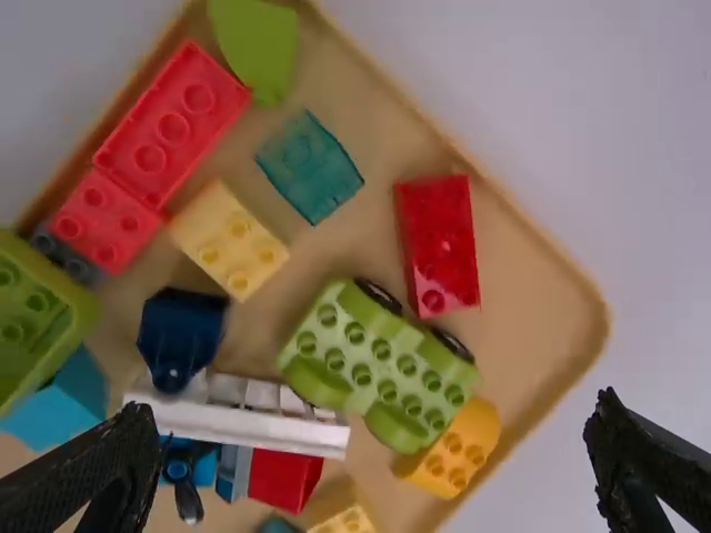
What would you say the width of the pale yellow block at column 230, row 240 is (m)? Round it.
0.03

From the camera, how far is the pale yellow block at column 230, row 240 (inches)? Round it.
7

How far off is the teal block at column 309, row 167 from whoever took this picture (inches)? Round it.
7

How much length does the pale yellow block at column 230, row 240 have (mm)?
45

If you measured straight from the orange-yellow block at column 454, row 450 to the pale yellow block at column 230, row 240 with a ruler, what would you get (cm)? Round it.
16

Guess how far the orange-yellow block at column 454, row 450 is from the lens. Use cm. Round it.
23

